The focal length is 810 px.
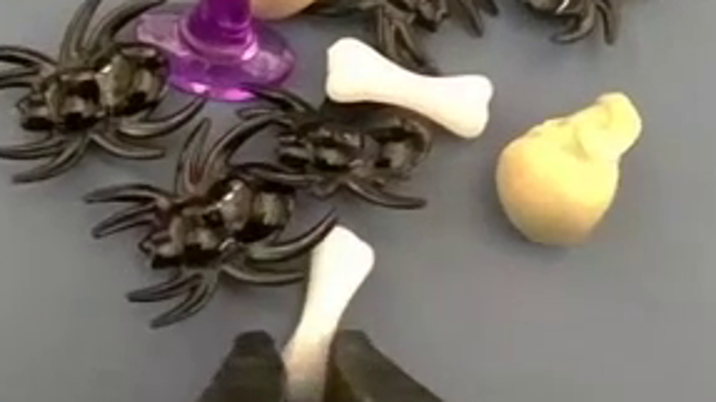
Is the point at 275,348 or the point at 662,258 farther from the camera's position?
the point at 662,258

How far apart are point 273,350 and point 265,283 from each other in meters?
0.012

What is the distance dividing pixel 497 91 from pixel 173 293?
0.058 metres

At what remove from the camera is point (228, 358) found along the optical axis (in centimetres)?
10.2

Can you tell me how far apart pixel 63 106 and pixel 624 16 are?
88 millimetres

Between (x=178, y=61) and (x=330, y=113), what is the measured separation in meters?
0.023

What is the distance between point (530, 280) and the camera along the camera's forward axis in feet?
0.393

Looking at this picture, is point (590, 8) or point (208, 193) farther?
point (590, 8)

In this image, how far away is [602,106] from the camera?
123 millimetres

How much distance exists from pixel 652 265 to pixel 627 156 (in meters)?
0.017

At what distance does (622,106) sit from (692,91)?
0.019m

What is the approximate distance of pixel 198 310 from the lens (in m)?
0.107

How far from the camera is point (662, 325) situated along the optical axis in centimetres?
12.2

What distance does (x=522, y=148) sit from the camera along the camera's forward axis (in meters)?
0.117

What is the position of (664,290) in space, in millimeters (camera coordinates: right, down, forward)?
(43, 13, 124)

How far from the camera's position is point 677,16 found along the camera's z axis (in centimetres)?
13.9

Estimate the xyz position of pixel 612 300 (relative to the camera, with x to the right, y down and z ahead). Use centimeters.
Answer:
(3.5, 1.4, 12.1)

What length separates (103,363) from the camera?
0.103 m

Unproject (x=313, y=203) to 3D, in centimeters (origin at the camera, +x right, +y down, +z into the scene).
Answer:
(-0.7, 0.0, 11.5)

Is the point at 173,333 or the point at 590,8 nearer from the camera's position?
the point at 173,333

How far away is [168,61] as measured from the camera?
0.381 ft
